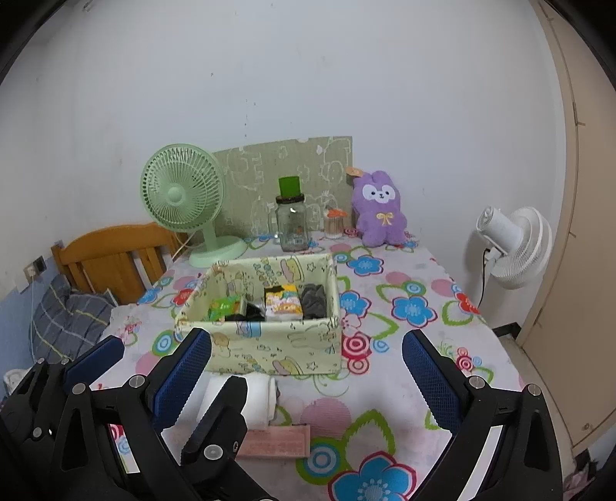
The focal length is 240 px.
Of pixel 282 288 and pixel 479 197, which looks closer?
pixel 282 288

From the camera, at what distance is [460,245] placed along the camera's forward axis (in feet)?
2.42

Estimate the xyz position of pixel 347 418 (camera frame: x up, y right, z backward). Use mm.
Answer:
(-171, 45, -220)

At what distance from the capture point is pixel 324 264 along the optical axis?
14.26 inches

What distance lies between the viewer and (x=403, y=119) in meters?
0.56

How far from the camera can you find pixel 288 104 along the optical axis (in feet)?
1.80

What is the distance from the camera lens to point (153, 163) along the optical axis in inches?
16.17

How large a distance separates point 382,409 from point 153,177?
1.951 feet

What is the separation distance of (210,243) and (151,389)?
0.60 m

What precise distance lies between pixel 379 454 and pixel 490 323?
1191 millimetres

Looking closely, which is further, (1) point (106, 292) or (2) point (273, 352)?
(1) point (106, 292)

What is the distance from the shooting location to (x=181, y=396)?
2.83 inches

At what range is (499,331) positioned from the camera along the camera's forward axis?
38.65 inches

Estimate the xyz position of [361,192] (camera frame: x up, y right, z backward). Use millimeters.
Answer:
(189, 147, -594)

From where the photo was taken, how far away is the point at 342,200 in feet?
2.24

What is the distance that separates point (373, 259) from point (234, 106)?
0.57 metres

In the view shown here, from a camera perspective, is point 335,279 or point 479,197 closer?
point 335,279

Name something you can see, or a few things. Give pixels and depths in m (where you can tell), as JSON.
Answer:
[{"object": "flat pink packet", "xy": [277, 439], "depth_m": 0.196}, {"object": "pale green fabric box", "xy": [270, 347], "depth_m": 0.251}, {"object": "white rolled towel", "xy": [258, 397], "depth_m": 0.225}, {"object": "white floor fan", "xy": [516, 243]}, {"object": "dark grey sock", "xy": [314, 299], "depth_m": 0.322}, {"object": "purple plush rabbit", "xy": [379, 210], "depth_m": 0.566}]
